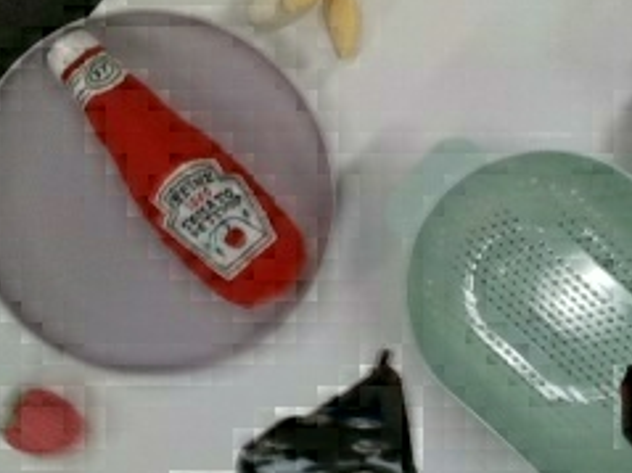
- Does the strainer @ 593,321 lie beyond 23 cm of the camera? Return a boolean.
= true
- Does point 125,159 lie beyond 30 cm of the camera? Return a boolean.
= true
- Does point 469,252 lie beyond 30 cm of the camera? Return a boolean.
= true
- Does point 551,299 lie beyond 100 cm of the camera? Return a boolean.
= false
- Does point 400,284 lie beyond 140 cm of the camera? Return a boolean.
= false
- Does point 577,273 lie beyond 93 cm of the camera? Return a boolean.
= false
